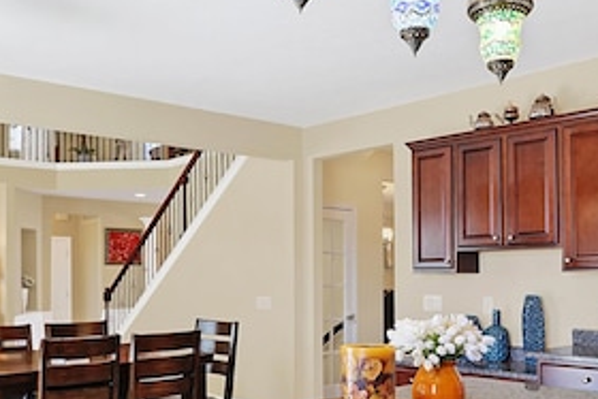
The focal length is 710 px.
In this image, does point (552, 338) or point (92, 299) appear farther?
point (92, 299)

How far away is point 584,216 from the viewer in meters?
4.23

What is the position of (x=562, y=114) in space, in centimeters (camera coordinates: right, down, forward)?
(161, -50, 455)

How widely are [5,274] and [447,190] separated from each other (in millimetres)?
6846

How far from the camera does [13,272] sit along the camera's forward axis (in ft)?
31.3

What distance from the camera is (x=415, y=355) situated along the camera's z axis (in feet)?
7.07

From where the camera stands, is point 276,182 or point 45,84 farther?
point 276,182

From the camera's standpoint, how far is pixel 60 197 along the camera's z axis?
10.9m

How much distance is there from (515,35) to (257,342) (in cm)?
477

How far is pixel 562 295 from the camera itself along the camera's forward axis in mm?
4664

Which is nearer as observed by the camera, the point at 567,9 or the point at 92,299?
the point at 567,9

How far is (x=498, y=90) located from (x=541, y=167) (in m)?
0.86

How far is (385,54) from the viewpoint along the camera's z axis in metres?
4.55

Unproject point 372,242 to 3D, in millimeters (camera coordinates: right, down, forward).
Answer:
(757, 464, 7410)

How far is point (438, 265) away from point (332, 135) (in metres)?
1.81

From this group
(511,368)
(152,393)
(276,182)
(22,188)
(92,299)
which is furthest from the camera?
(92,299)

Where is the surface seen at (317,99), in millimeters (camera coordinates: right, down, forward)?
(132, -739, 5576)

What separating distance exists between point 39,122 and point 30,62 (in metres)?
0.47

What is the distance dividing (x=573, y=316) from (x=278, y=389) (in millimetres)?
2842

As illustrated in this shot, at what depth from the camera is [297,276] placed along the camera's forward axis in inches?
250

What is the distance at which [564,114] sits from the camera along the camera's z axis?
4.46 m

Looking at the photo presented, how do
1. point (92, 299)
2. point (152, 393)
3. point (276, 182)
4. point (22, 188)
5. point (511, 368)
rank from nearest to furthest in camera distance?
point (152, 393) → point (511, 368) → point (276, 182) → point (22, 188) → point (92, 299)

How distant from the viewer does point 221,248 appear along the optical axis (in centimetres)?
716
